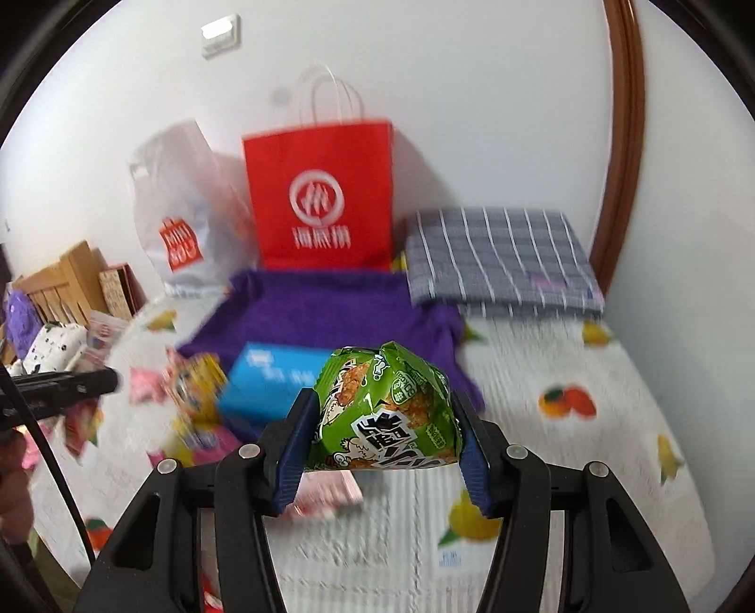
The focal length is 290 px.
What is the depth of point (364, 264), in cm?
47.2
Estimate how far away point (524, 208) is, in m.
0.50
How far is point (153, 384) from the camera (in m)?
0.28
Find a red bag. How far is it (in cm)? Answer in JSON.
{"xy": [321, 184], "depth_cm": 39.1}
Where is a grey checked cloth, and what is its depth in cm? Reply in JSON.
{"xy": [512, 262], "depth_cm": 44.8}
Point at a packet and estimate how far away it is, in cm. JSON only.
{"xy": [386, 413], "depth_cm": 8.5}
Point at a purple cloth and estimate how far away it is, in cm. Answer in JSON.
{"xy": [305, 309], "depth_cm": 43.1}
